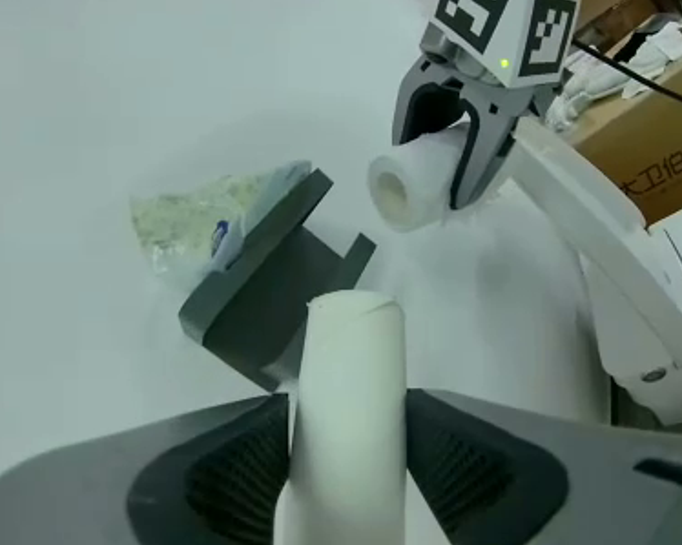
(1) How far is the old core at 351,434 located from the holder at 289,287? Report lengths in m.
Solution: Approx. 0.216 m.
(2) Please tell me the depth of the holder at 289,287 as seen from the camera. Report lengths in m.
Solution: Approx. 0.283 m.
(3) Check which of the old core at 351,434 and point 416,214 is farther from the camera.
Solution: Point 416,214.
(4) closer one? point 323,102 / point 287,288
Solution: Point 287,288.
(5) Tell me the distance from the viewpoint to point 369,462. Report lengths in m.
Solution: Approx. 0.073 m.
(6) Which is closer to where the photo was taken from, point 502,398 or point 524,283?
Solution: Point 502,398.
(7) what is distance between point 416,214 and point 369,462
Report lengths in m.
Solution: Approx. 0.192 m.
